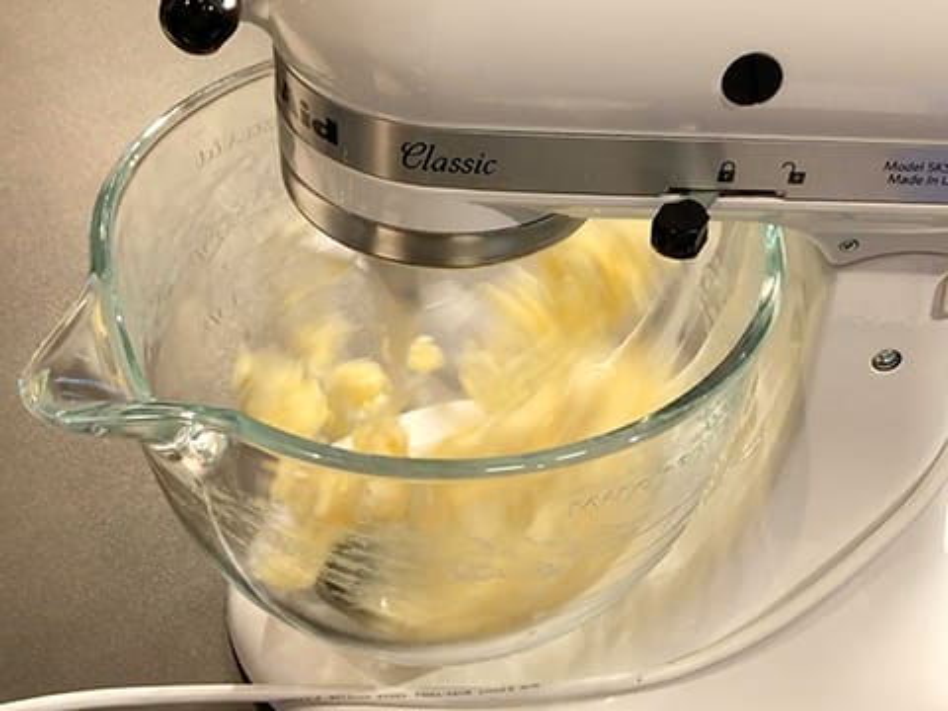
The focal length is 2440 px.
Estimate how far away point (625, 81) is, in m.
0.690
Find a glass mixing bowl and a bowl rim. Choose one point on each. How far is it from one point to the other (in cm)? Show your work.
Glass mixing bowl: pixel (390, 510), depth ≈ 78.2 cm
Bowl rim: pixel (362, 459), depth ≈ 74.5 cm
Offset in the image plane ≈ 1.9 cm
Depth offset = 78.2 - 74.5 = 3.7 cm
Distance = sqrt(offset in the image plane^2 + depth offset^2) = sqrt(1.9^2 + 3.7^2) = 4.2 cm
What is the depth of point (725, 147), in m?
0.708
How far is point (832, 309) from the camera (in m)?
0.775
